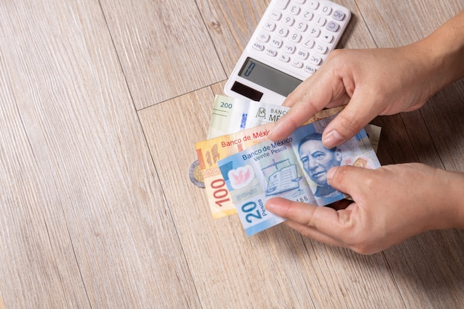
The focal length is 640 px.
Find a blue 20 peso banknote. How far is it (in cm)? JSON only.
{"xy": [289, 172], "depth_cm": 49.7}
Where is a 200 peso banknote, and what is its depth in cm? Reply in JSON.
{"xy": [256, 116], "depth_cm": 51.3}
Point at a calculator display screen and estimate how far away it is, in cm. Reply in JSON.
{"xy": [268, 77], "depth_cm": 53.2}
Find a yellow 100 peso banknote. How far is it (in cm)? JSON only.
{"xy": [227, 150], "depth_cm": 50.8}
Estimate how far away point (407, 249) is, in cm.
51.1
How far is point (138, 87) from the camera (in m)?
0.543
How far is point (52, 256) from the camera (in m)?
0.529
